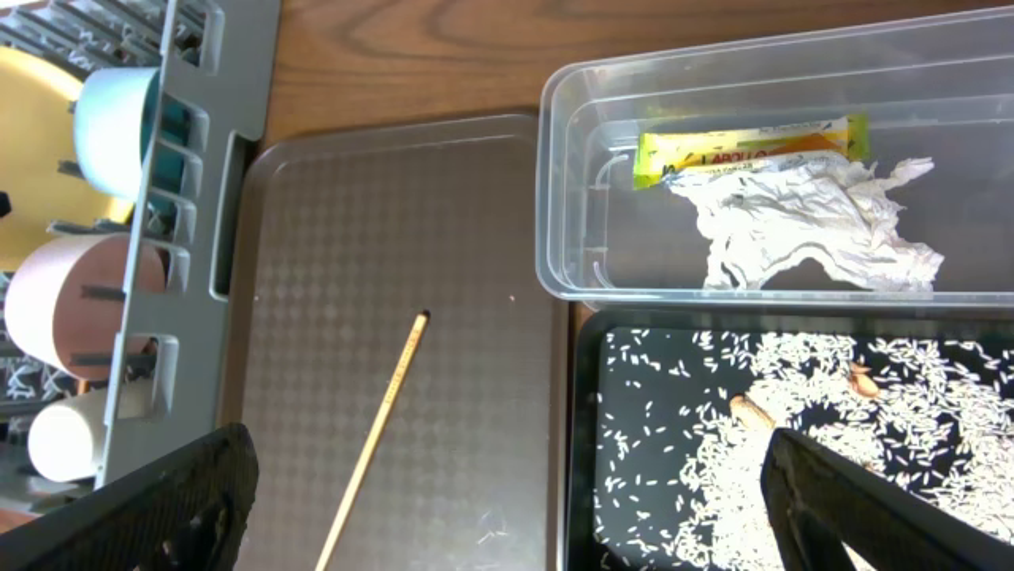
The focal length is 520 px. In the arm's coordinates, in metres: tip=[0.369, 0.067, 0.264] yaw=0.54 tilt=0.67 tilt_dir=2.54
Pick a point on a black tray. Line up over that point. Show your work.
Black tray: at (590, 338)
Going straight down, the gripper lands at: (628, 401)
Error right in the picture: about -0.025 m
Error up in the picture: about 0.043 m
Picture right, in the arm's axes = (cos(yaw), sin(yaw)) = (cos(0.54), sin(0.54)) = (0.858, 0.514)
Picture up, in the arm's axes = (-sin(yaw), cos(yaw)) = (-0.514, 0.858)
Move = error right * picture right + error up * picture up = -0.025 * (0.858, 0.514) + 0.043 * (-0.514, 0.858) = (-0.044, 0.024) m
New position = tip + move = (0.369, 0.067) + (-0.044, 0.024) = (0.325, 0.091) m
Length of the move = sqrt((-0.044)^2 + 0.024^2) = 0.050 m
Lined up already (within 0.02 m)? 0.050 >= 0.02, so no
